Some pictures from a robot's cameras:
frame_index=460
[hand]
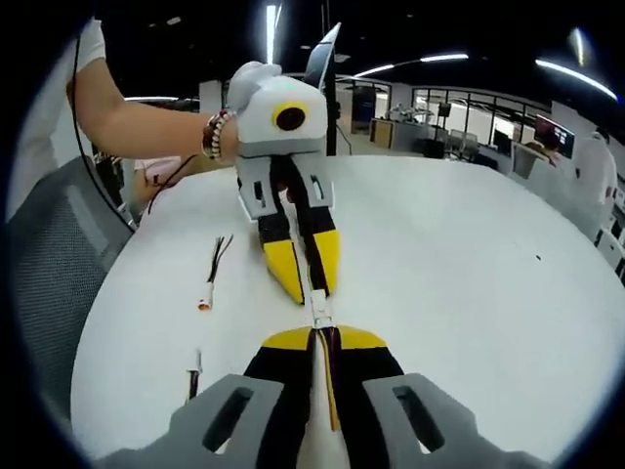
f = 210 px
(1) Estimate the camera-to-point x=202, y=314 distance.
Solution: 13.6 centimeters
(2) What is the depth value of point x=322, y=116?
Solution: 15.1 centimeters
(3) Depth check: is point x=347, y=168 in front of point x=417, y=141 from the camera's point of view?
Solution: Yes
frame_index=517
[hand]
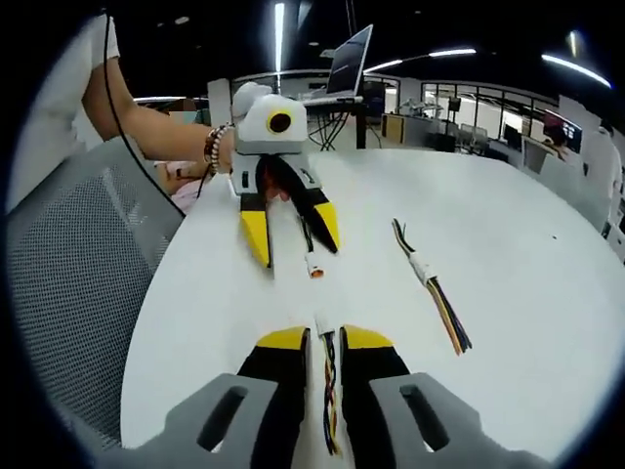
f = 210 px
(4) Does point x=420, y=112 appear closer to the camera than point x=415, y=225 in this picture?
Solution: No
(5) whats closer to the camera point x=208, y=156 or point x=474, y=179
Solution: Point x=208, y=156
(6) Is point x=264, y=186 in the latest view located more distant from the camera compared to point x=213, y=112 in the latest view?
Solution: No
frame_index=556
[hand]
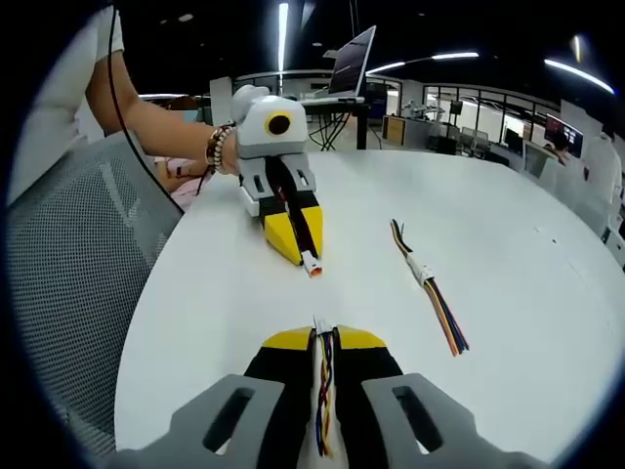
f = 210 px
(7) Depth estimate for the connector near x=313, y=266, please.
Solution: 17.3 centimeters
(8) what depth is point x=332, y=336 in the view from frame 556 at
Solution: 11.1 centimeters
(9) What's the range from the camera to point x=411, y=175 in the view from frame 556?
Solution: 37.7 centimeters
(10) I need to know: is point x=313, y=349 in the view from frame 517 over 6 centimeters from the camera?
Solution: Yes
